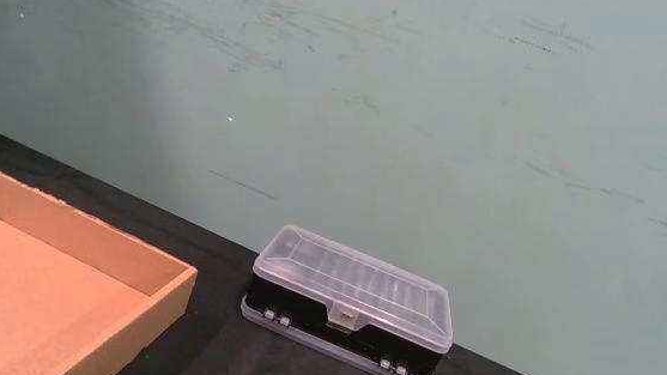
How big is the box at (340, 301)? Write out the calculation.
Actual size: about 15.2 cm
Endpoints: (254, 266), (450, 347)
Size in the image = sqrt((450 - 254)^2 + (347 - 266)^2) = 212 px
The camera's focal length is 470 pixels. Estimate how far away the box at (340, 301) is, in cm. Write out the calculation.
Distance from the camera = focal length * actual size / size in the image = 470 * 15.2 / 212 = 33.7 cm
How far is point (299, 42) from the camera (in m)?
0.632
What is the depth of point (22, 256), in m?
0.344
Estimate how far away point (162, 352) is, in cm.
31.1
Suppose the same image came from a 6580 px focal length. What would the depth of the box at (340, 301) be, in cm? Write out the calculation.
Distance from the camera = focal length * actual size / size in the image = 6580 * 15.2 / 212 = 471.8 cm
